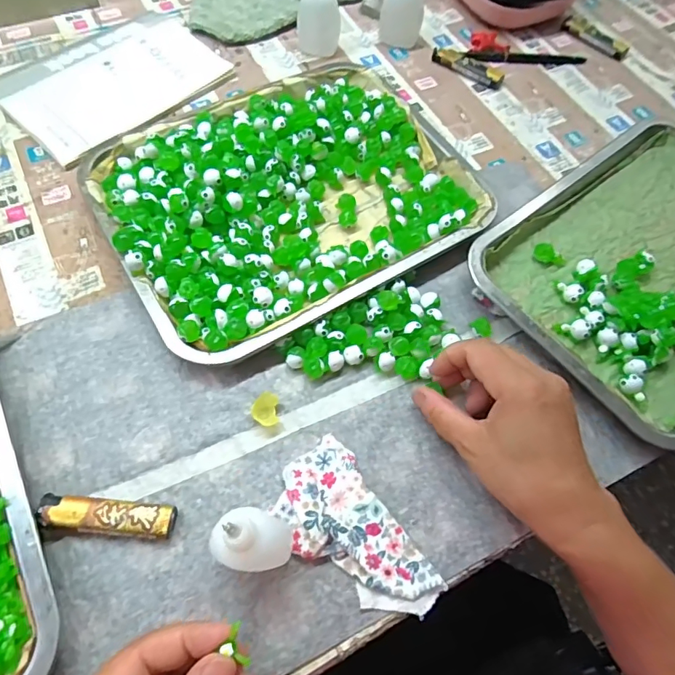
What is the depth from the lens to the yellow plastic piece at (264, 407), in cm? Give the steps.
Edges: (265, 391), (265, 427)
Real size across the view ≈ 2.5 cm
Size in the image = 427 - 391 = 36 px
Focal length ≈ 490 px
Distance = focal length · real size / size in the image = 490 · 2.5 / 36 = 34.0 cm
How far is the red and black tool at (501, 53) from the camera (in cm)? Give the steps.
Edges: (470, 43), (585, 62)
Real size across the view ≈ 13.3 cm
Size in the image = √((585 - 470)² + (62 - 43)²) = 117 px
Distance = focal length · real size / size in the image = 490 · 13.3 / 117 = 55.7 cm
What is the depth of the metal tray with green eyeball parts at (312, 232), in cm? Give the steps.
Edges: (129, 280), (426, 121)
Real size across the view ≈ 28.9 cm
Size in the image = √((426 - 129)² + (280 - 121)²) = 337 px
Distance = focal length · real size / size in the image = 490 · 28.9 / 337 = 42.0 cm
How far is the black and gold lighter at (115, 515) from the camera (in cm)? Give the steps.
Edges: (37, 509), (175, 522)
Real size across the view ≈ 8.4 cm
Size in the image = √((175 - 37)² + (522 - 509)²) = 139 px
Distance = focal length · real size / size in the image = 490 · 8.4 / 139 = 29.6 cm
